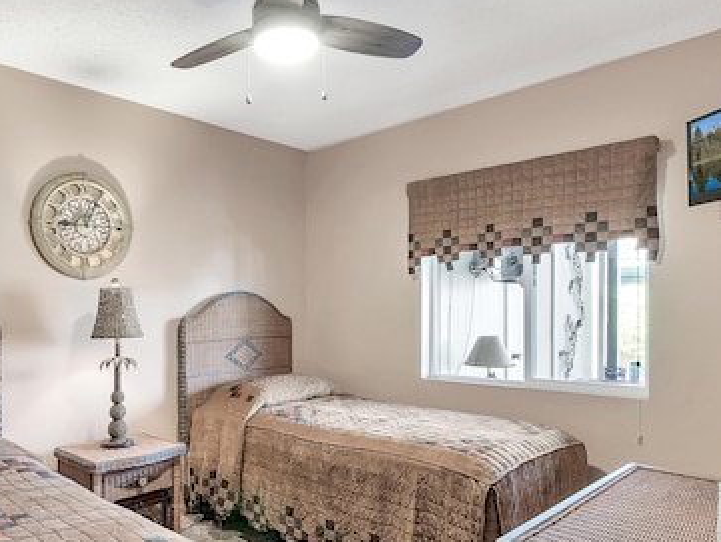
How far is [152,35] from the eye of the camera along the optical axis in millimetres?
2530

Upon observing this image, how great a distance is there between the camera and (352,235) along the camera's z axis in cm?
424

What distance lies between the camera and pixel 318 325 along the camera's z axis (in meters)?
4.36

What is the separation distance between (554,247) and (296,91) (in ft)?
5.60

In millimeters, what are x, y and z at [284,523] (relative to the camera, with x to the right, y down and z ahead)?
(-407, 1324, 2891)

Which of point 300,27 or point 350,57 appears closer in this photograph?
point 300,27

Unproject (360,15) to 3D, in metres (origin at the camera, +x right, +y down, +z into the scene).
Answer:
(-0.02, -1.08, 2.52)

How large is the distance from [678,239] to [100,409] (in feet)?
10.2

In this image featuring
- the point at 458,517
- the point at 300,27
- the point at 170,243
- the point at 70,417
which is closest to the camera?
the point at 300,27

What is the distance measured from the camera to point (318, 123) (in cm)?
390

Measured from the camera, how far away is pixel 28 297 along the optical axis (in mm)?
2762

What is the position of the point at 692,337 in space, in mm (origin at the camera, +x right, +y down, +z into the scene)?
(1509, 321, 2934)

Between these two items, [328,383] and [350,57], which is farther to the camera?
[328,383]

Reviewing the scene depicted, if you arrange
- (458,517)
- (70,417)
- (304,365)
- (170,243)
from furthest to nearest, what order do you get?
(304,365) → (170,243) → (70,417) → (458,517)

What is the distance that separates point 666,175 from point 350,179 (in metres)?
1.97

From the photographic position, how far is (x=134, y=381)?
322 cm

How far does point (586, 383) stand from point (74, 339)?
2799 millimetres

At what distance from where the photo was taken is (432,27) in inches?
105

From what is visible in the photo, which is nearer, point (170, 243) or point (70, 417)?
point (70, 417)

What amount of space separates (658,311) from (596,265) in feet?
1.49

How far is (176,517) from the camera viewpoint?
9.13 feet

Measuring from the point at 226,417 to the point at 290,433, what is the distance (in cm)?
51

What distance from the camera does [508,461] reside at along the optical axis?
2.52 meters
